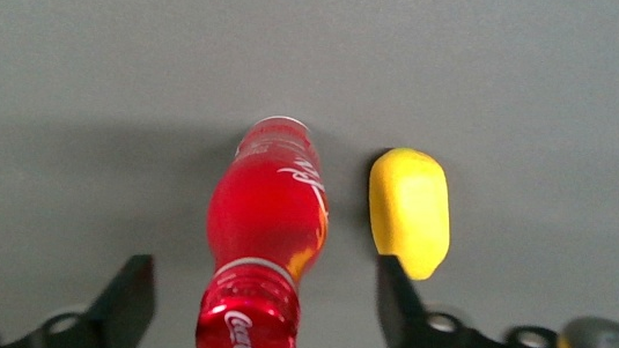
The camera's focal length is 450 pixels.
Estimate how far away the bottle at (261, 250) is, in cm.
15.6
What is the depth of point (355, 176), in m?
0.297
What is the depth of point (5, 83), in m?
0.289
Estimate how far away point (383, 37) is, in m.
0.281
